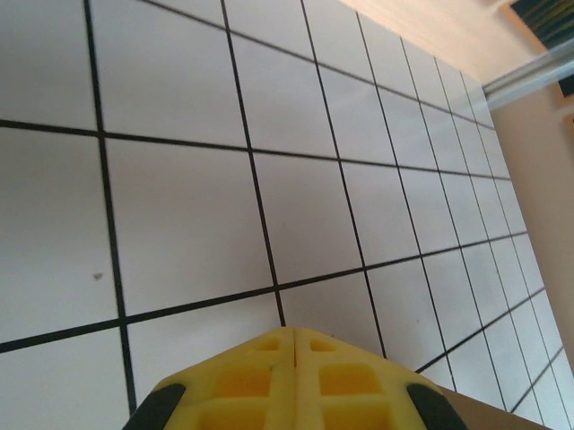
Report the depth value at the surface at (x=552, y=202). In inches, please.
Its depth is about 25.1 inches.
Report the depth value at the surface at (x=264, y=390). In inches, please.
Its depth is about 2.9 inches.
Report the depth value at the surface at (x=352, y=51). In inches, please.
Its depth is about 15.4 inches.
